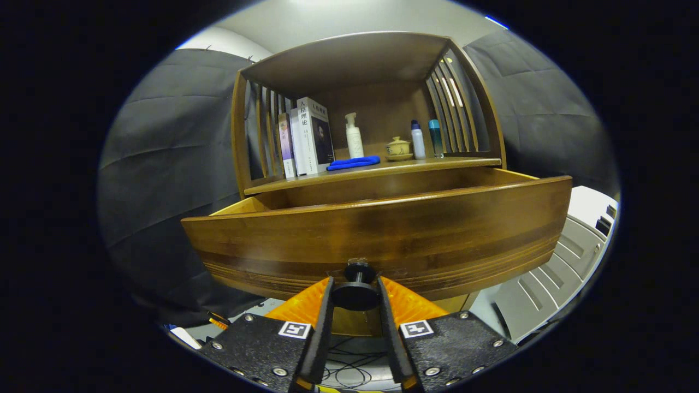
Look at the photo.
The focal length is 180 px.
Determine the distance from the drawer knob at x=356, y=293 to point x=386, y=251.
About 0.047 meters
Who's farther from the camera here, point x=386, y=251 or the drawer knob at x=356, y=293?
Point x=386, y=251
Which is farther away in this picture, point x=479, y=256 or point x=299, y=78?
Point x=299, y=78
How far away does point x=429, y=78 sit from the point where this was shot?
About 0.434 meters
